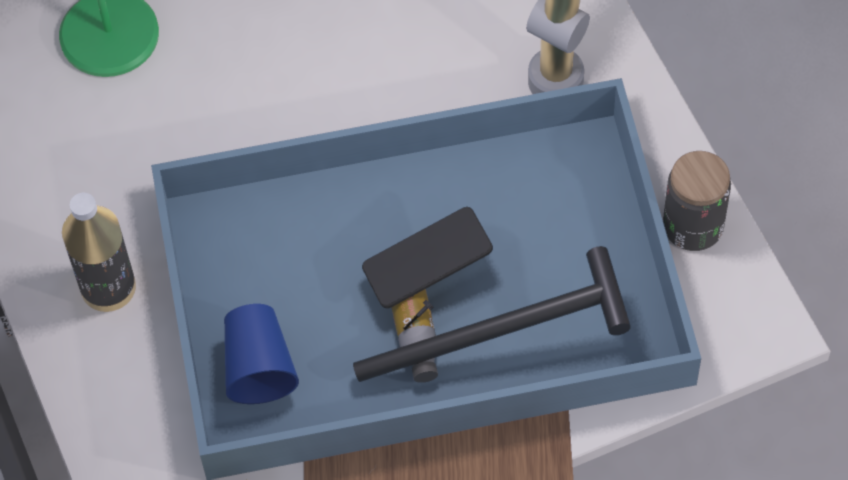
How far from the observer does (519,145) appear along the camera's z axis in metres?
3.064

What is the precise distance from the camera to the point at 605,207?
301.7 centimetres

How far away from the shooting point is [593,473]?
3849 millimetres

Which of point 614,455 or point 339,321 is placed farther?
point 614,455

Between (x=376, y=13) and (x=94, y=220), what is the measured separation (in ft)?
1.813

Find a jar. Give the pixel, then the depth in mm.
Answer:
(697, 200), 2877 mm

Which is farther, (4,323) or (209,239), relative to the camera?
(4,323)

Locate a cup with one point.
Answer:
[256,356]

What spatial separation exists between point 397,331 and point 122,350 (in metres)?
0.340

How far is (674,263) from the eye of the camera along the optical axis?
114.01 inches

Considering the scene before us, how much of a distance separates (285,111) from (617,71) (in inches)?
17.06

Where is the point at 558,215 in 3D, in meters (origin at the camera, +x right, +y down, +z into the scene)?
(0.169, -0.031, 3.014)

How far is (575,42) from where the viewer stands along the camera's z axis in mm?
2987

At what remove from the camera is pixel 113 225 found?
2846 millimetres

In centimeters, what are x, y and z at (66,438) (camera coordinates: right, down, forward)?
(-43.0, 23.9, 288.9)

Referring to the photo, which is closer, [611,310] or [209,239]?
[611,310]

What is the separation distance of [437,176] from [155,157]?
0.363 m

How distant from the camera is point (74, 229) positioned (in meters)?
2.825

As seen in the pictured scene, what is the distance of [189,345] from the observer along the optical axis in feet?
9.385
